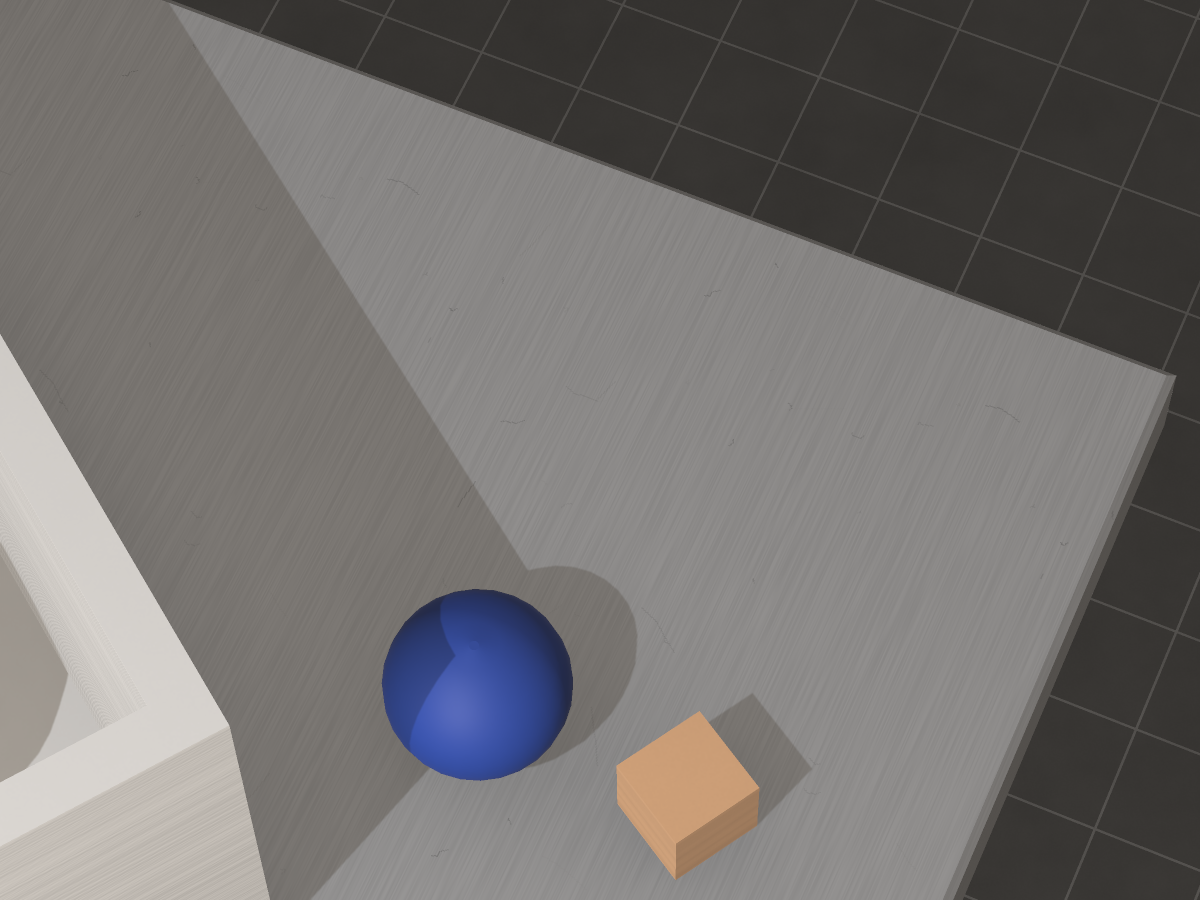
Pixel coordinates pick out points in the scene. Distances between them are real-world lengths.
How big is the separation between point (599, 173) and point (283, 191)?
0.253 ft

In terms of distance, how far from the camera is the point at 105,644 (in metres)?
0.838

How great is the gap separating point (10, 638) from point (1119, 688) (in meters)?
1.070

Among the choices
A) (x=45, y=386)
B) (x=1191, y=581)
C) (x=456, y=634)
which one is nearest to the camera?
(x=456, y=634)

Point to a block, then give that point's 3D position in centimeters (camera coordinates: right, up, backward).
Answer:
(687, 795), at (1.9, -7.6, -91.5)

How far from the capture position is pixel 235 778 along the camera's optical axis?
841 millimetres

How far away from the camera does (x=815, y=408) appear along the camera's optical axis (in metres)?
0.983

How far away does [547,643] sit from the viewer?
3.012 ft

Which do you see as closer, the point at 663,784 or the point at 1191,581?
the point at 663,784

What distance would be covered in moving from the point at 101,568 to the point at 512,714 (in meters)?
0.116

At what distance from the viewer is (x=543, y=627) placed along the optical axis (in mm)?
921

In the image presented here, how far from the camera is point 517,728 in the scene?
911 mm

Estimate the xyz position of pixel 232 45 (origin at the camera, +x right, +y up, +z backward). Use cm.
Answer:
(-9.1, 10.1, -103.0)

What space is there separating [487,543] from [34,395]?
0.151m

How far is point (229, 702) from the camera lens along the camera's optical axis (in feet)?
3.119

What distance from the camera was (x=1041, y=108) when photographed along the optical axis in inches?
82.54

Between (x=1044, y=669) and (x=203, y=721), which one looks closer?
(x=203, y=721)

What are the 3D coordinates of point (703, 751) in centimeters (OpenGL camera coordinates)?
(2.3, -6.7, -91.9)
